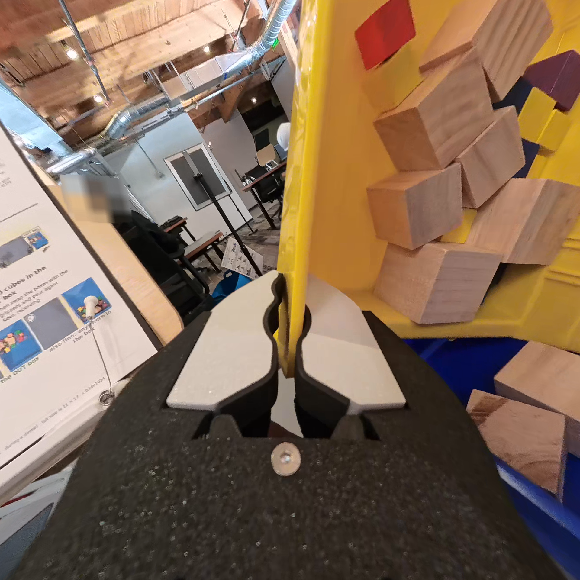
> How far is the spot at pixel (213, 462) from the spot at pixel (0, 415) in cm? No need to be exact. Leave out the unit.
28
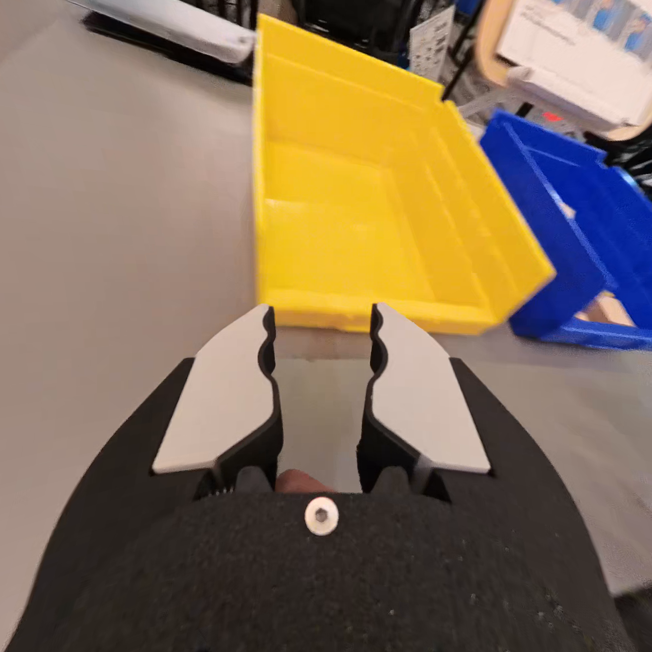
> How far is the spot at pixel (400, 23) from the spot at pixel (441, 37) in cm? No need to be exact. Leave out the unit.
84
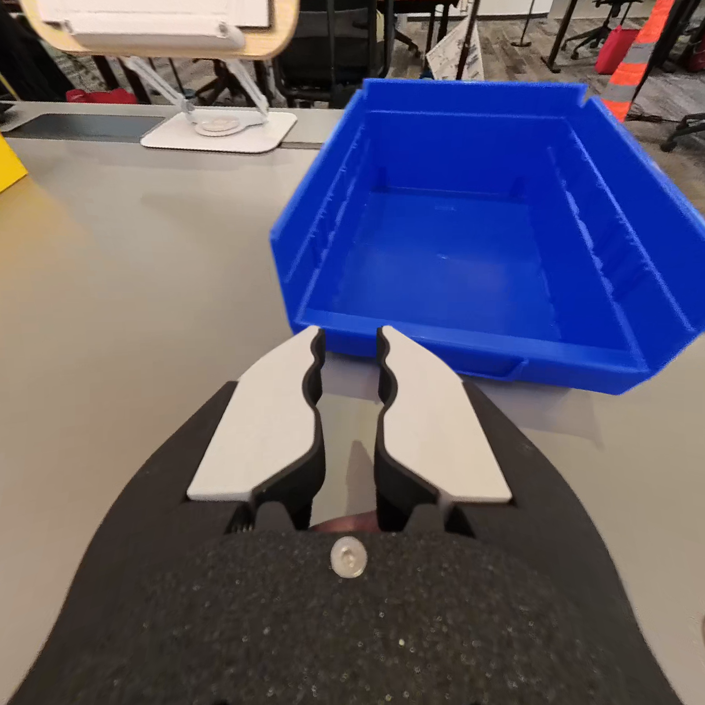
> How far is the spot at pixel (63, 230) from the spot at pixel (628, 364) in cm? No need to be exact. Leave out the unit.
53
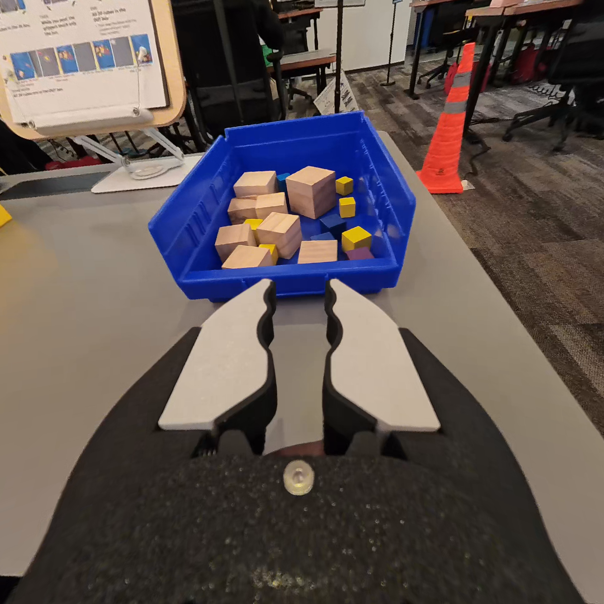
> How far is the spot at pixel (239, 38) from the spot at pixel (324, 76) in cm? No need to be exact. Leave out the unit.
104
